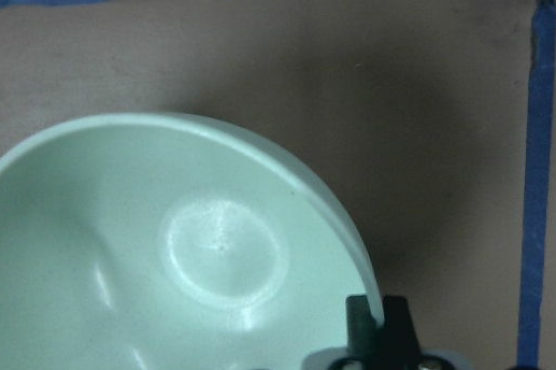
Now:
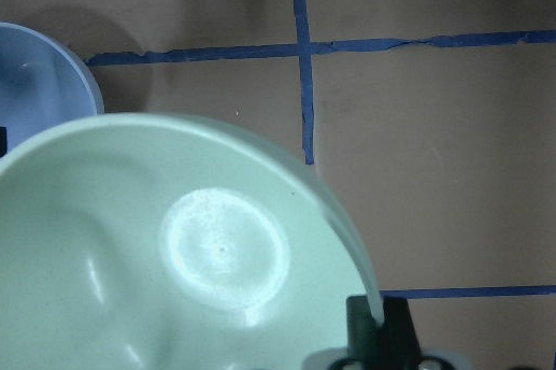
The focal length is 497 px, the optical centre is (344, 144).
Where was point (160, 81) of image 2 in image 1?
out of view
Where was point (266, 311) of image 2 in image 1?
moved
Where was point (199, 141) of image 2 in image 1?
moved
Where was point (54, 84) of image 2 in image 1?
out of view
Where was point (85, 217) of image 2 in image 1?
moved
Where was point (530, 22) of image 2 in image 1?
out of view
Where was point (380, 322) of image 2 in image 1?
on the gripper
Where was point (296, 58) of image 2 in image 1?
out of view
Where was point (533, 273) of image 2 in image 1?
out of view
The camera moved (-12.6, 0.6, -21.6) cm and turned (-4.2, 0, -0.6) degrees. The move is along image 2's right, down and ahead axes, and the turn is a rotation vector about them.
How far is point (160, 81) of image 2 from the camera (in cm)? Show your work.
In image 1: out of view, so can't triangulate
Depth ≈ 41.7 cm
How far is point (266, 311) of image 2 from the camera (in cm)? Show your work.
In image 1: it moved, so can't triangulate
Depth ≈ 20.5 cm
